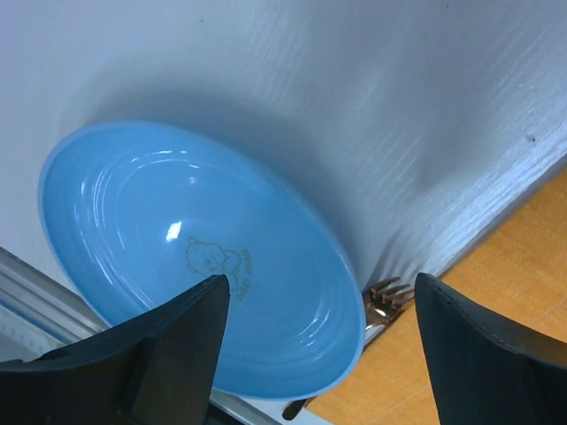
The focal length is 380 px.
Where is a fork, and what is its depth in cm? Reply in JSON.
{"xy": [385, 302], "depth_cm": 20.8}
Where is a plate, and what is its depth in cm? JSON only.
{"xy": [152, 209], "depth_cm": 22.1}
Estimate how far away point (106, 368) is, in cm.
6.7
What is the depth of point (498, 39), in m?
0.126
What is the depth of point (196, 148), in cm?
17.9
